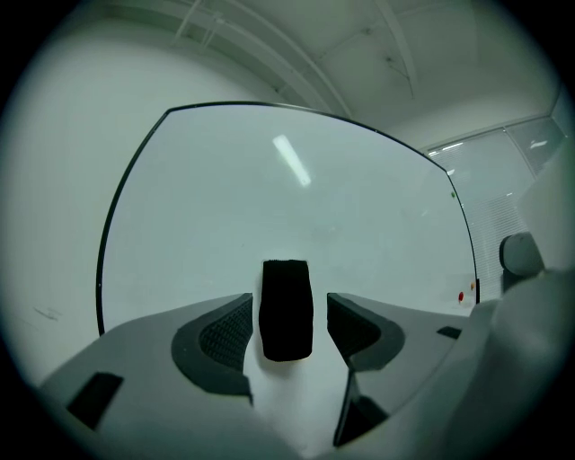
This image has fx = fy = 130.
Give me the depth of the spot at (365, 153).
A) 21 in B) 6 in C) 11 in
C
Could you estimate how far the spot at (339, 155) is from the camera?
A) 10 in B) 4 in C) 3 in D) 7 in
A
From the camera's point of view, which is nearer: the spot at (287, 136) or the spot at (191, 204)?
A) the spot at (287, 136) B) the spot at (191, 204)
B
